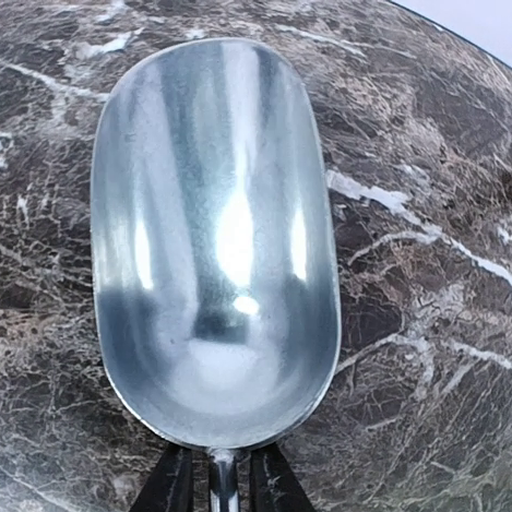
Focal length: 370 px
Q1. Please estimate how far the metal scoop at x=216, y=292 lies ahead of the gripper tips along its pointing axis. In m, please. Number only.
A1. 0.027

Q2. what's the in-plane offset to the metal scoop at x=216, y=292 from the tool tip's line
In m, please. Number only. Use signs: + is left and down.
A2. (+0.001, -0.036)

